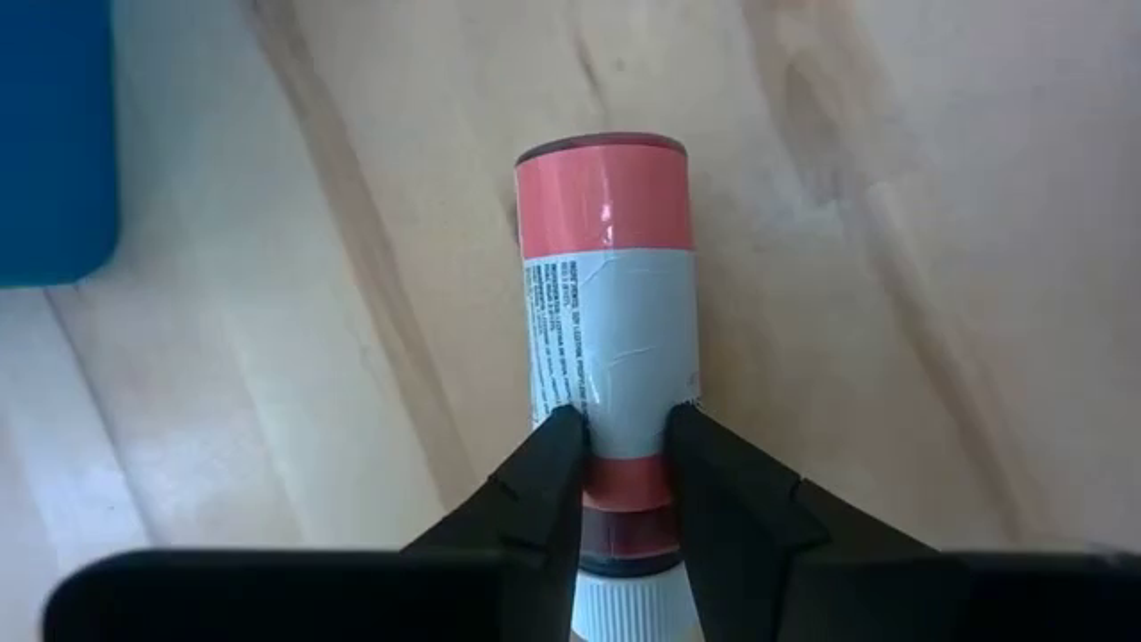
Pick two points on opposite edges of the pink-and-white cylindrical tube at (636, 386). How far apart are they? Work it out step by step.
True size ≈ 3.0 cm
Opposite edges: (533, 393), (698, 382)
Apparent size = sqrt((698 - 533)^2 + (393 - 382)^2) = 165 px
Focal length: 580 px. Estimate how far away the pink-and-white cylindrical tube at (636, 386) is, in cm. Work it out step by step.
Distance = focal length * true size / apparent size = 580 * 3.0 / 165 = 10.5 cm
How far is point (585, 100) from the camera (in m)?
0.125
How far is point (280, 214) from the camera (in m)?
0.141
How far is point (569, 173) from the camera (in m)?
0.098
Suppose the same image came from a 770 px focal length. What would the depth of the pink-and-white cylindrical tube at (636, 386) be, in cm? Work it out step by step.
Distance = focal length * true size / apparent size = 770 * 3.0 / 165 = 14.0 cm
